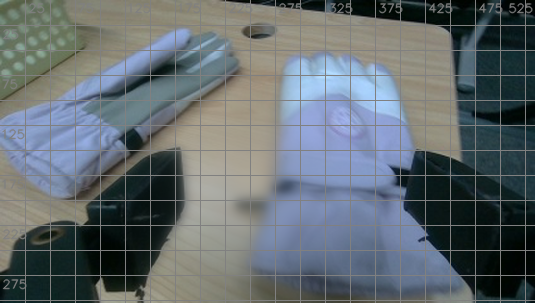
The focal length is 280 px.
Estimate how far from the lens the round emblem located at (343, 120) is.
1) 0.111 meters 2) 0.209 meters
2)
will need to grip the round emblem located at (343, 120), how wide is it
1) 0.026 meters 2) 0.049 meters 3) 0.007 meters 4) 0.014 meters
1)
